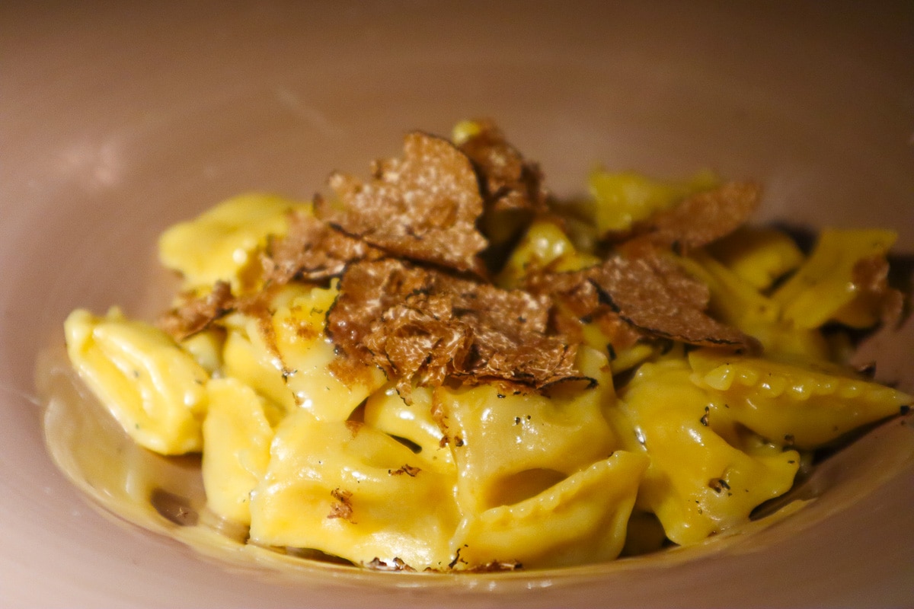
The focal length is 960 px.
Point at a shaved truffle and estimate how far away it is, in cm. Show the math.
Position in the image: (444, 326)
Opposite edges: (334, 305), (574, 354)
Size in pixels = √((574 − 334)² + (354 − 305)²) = 245 px
Physical size ≈ 3.4 cm
Depth = focal length × physical size / size in pixels = 960 × 3.4 / 245 = 13.3 cm
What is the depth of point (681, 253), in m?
0.156
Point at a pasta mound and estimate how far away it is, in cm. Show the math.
Position in the image: (493, 363)
Opposite edges: (78, 370), (896, 312)
Size in pixels = √((896 − 78)² + (370 − 312)²) = 820 px
Physical size ≈ 11.9 cm
Depth = focal length × physical size / size in pixels = 960 × 11.9 / 820 = 13.9 cm
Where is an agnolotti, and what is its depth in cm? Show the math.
Position in the image: (353, 495)
Opposite edges: (266, 471), (455, 526)
Size in pixels = √((455 − 266)² + (526 − 471)²) = 197 px
Physical size ≈ 2.7 cm
Depth = focal length × physical size / size in pixels = 960 × 2.7 / 197 = 13.2 cm
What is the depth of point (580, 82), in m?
0.195
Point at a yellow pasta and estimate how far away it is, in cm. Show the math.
Position in the image: (141, 379)
Opposite edges: (73, 311), (201, 447)
Size in pixels = √((201 − 73)² + (447 − 311)²) = 187 px
Physical size ≈ 2.8 cm
Depth = focal length × physical size / size in pixels = 960 × 2.8 / 187 = 14.4 cm
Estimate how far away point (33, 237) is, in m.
0.159
